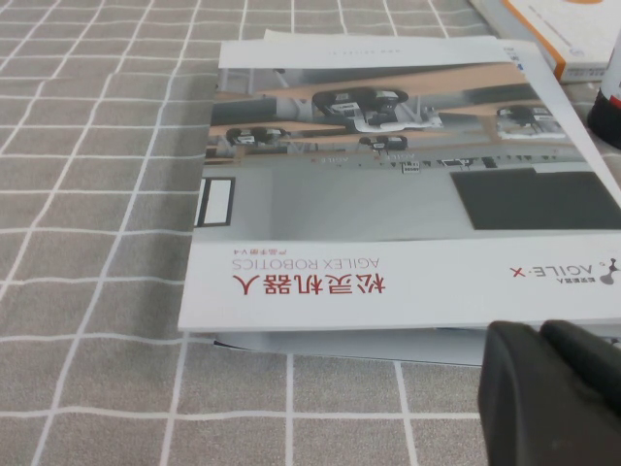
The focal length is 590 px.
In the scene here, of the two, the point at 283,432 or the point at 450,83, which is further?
the point at 450,83

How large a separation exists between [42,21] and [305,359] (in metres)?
0.478

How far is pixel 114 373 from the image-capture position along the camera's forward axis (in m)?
0.261

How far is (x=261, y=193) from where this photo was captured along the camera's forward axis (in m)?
0.309

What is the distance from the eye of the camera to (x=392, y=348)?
26.3 centimetres

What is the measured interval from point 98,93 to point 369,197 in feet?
0.868

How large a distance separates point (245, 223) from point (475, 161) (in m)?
0.131

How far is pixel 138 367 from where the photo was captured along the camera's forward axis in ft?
0.865

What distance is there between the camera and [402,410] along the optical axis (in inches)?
9.52

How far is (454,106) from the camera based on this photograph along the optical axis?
37.5 centimetres

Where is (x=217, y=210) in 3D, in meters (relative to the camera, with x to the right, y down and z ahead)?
(-0.048, -0.015, 0.300)

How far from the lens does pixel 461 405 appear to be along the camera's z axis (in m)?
0.243

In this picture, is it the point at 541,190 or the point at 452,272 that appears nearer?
the point at 452,272

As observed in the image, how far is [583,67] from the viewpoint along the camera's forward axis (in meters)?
0.448

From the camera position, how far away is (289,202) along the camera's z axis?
303 mm

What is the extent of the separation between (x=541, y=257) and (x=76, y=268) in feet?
0.760

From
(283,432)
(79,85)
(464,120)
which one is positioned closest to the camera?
(283,432)

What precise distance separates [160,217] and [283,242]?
0.098 meters

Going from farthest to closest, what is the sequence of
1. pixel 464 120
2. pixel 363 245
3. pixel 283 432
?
1. pixel 464 120
2. pixel 363 245
3. pixel 283 432

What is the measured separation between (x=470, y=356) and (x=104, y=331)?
0.552ft

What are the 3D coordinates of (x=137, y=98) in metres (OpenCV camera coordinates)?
(-0.133, -0.106, 0.450)

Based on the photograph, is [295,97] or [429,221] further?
[295,97]

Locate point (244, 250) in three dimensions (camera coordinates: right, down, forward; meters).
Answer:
(-0.032, 0.006, 0.275)
